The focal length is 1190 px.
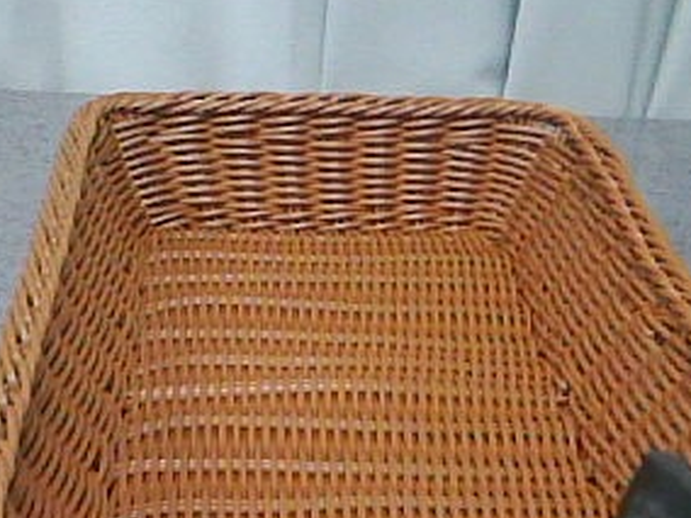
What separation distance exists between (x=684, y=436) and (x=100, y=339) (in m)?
0.21

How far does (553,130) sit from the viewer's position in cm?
56.5

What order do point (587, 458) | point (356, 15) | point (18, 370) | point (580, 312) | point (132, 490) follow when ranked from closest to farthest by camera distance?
point (18, 370), point (132, 490), point (587, 458), point (580, 312), point (356, 15)

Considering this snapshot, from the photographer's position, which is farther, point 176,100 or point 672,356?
point 176,100

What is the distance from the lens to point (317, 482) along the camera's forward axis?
1.344ft

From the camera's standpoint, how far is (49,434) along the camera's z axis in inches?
14.15

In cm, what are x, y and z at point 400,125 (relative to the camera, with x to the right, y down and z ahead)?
(2.6, -6.3, 56.6)

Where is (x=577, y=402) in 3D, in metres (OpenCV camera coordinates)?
(0.088, 0.055, 0.455)

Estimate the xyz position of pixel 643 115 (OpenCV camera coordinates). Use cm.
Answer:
(18.8, -9.0, 77.1)

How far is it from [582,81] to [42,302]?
451 millimetres

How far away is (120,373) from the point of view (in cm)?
44.5

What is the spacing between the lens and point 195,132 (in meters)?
0.56

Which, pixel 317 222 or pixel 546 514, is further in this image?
pixel 317 222

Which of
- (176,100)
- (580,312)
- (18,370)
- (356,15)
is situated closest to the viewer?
(18,370)

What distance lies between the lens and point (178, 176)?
56.2 centimetres

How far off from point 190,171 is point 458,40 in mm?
239

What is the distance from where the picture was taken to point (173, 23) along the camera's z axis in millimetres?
720

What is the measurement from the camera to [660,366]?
0.42m

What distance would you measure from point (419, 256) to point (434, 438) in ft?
0.46

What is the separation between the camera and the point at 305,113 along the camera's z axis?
560 millimetres

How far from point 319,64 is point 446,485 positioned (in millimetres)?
380

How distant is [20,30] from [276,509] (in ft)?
1.38

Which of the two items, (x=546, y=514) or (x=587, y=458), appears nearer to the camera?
(x=546, y=514)
